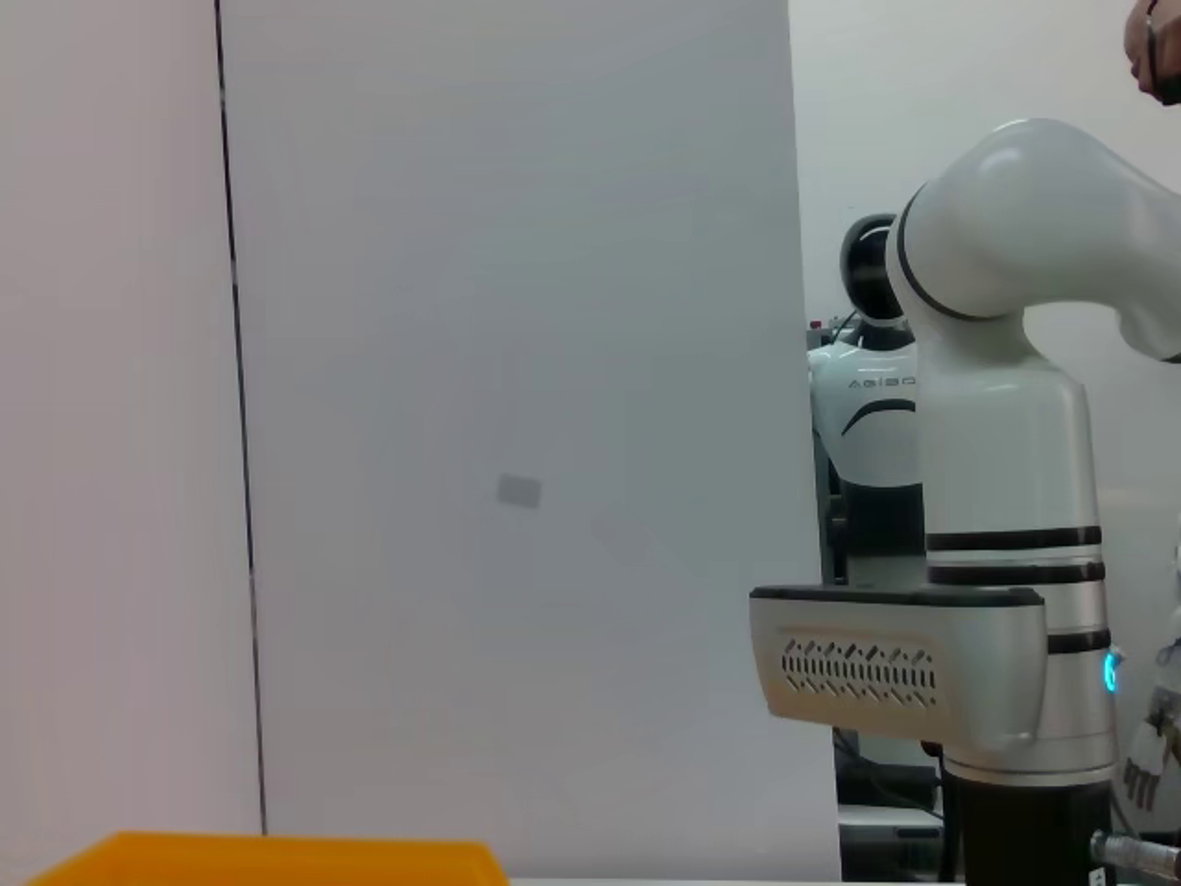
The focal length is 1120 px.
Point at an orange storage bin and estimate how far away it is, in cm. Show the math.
Position in the image: (130, 859)
Edge pixels: (72, 859), (493, 859)
Size in the image = 493 - 72 = 421 px
Real size ~ 18.8 cm
Distance = focal length * real size / size in the image = 1120 * 18.8 / 421 = 50.0 cm
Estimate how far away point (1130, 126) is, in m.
2.368
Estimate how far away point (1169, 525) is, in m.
2.483
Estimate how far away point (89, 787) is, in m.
0.621
